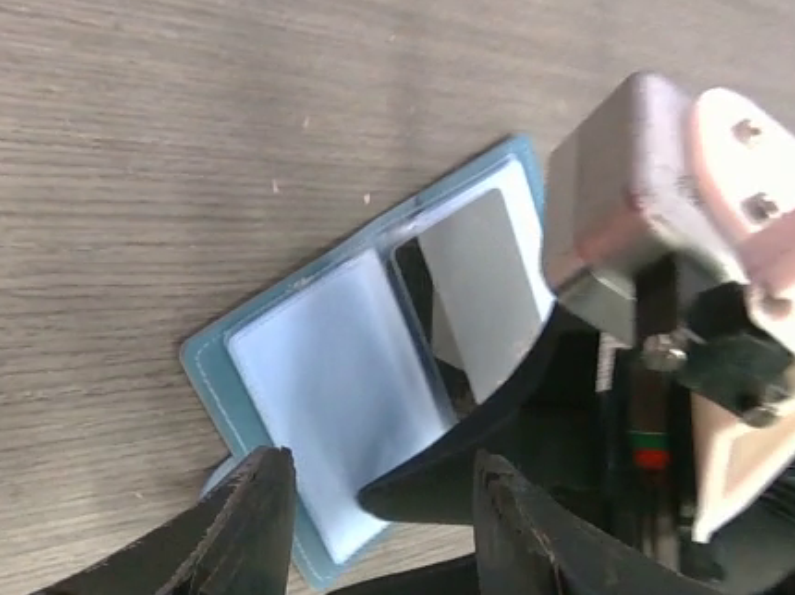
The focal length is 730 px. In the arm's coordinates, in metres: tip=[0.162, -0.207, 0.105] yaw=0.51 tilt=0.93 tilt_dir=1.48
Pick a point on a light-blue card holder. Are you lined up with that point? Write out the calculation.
Light-blue card holder: at (315, 370)
Where the gripper would land if it went straight down: (204, 410)
Offset right in the picture ≈ 0.034 m
Offset up in the picture ≈ 0.010 m
Picture right, in the arm's axes = (cos(yaw), sin(yaw)) = (cos(0.51), sin(0.51)) = (0.873, 0.488)
Picture up, in the arm's axes = (-sin(yaw), cos(yaw)) = (-0.488, 0.873)
Move = offset right × picture right + offset up × picture up = 0.034 × (0.873, 0.488) + 0.010 × (-0.488, 0.873) = (0.025, 0.025) m
New position = tip + move = (0.162, -0.207) + (0.025, 0.025) = (0.187, -0.182) m
Distance to move = √(0.025² + 0.025²) = 0.035 m
Lined up (within 0.02 m)? 0.035 ≥ 0.02, so no
